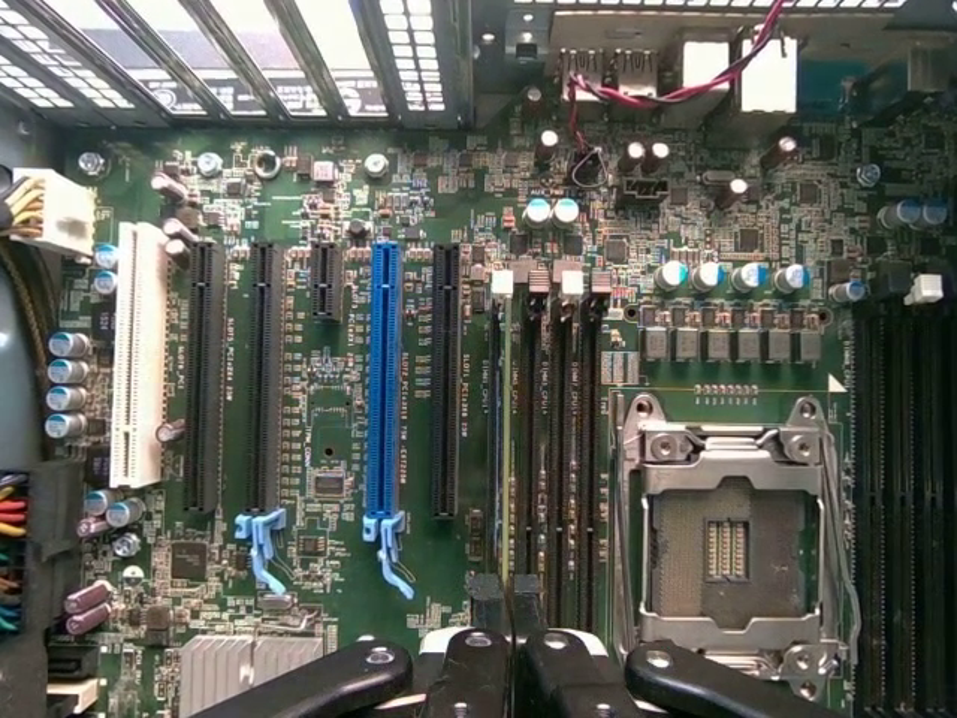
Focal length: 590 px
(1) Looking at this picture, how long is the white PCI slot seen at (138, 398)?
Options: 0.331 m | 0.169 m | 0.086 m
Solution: 0.086 m
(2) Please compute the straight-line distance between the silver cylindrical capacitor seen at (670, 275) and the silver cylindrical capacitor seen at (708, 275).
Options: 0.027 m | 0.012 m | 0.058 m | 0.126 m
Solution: 0.012 m
